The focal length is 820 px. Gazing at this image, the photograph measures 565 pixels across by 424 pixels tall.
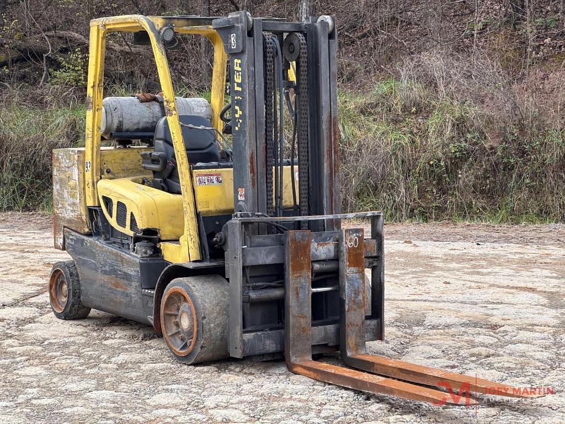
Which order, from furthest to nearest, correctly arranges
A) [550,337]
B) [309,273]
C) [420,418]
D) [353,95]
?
[353,95]
[550,337]
[309,273]
[420,418]

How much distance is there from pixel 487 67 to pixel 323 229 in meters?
10.8

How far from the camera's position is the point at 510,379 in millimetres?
5215

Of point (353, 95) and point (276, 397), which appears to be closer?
point (276, 397)

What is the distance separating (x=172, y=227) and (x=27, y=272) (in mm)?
4112

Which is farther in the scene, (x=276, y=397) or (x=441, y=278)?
(x=441, y=278)

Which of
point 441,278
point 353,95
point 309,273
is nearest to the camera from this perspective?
point 309,273

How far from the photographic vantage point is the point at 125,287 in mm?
6230

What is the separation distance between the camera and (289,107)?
5570mm

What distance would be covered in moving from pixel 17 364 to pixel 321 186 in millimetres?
2439

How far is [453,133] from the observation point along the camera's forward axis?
14133 mm

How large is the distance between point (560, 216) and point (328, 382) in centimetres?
923

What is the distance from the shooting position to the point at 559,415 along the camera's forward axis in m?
4.46

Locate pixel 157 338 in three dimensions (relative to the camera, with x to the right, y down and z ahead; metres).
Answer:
(-0.97, 0.98, 6.35)

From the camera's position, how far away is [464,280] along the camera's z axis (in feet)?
28.5

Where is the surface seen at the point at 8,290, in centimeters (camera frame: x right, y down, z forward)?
(-277, 79, 826)

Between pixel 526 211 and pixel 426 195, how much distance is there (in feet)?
5.44

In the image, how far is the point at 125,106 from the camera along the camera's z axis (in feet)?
21.8

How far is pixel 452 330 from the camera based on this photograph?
21.4ft

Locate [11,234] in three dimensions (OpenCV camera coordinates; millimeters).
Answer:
(-4320, 356, 13031)

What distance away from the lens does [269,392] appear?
16.1 feet

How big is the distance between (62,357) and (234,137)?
6.66ft
